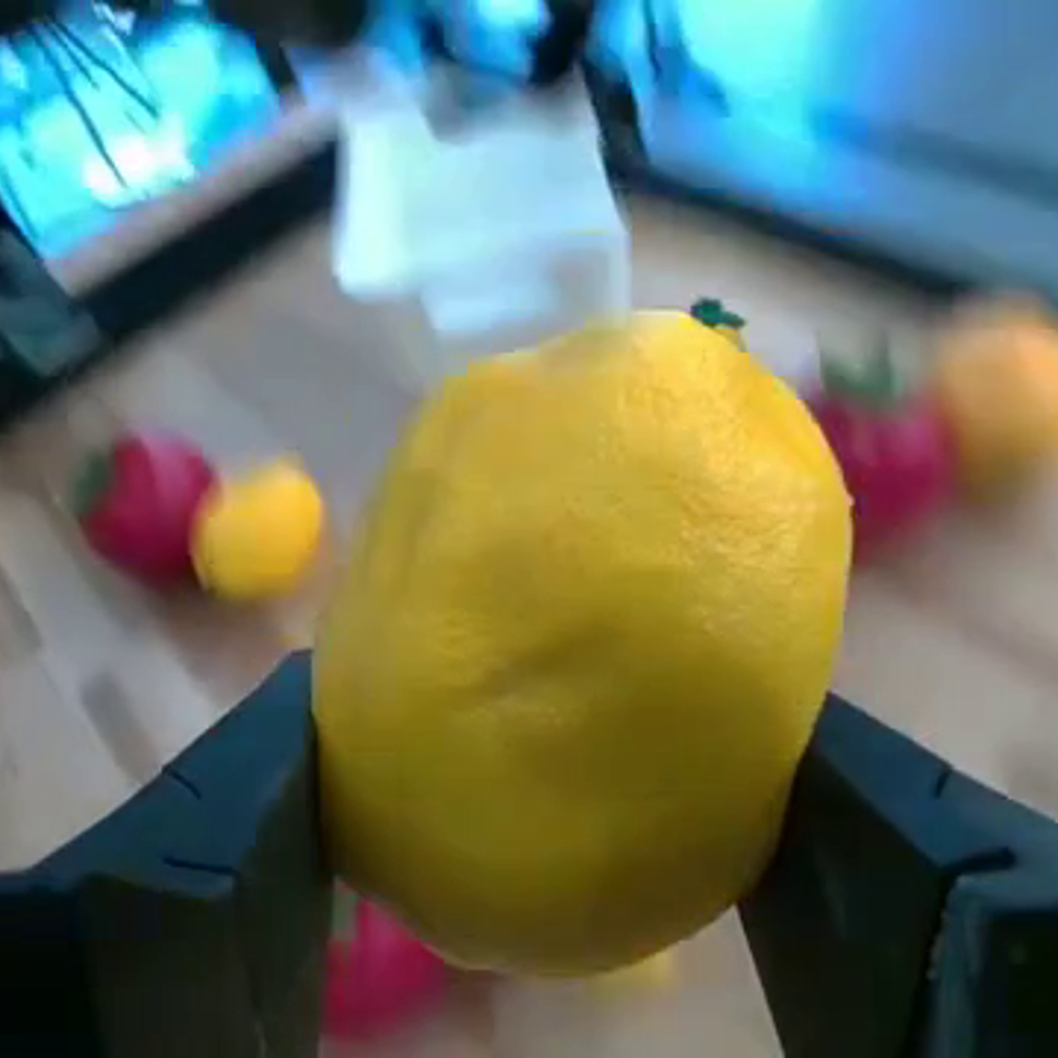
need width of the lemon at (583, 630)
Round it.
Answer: 4 centimetres
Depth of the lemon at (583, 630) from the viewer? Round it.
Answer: 7 centimetres
